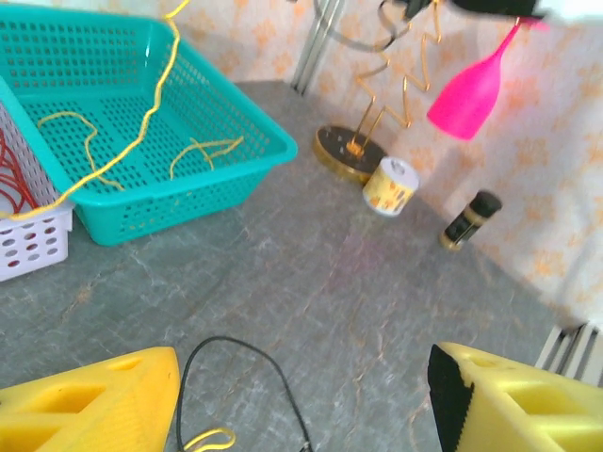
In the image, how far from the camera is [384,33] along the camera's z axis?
70.8 cm

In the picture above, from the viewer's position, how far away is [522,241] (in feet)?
2.078

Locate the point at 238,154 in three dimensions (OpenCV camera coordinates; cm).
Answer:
(-7.8, -9.7, 49.8)

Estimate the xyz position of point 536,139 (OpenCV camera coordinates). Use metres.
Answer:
(0.379, -0.138, 0.580)

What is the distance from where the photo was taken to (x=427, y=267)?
549mm

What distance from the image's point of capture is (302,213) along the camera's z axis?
534 mm

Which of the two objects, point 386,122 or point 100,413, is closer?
point 100,413

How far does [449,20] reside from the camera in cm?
62.1

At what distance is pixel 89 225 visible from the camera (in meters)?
0.341

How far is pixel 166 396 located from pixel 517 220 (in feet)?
2.240

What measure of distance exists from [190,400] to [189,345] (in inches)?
1.97

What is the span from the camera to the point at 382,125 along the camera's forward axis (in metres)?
0.766

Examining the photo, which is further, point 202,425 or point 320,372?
point 320,372

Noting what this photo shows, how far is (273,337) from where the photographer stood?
37.9 centimetres

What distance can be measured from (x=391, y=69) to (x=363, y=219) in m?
0.339

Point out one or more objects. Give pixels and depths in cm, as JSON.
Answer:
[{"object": "small can", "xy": [391, 184], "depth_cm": 57.2}, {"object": "little bottle", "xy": [468, 219], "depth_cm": 56.1}]

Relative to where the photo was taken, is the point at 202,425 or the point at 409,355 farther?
the point at 409,355

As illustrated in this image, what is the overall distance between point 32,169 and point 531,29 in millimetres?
677
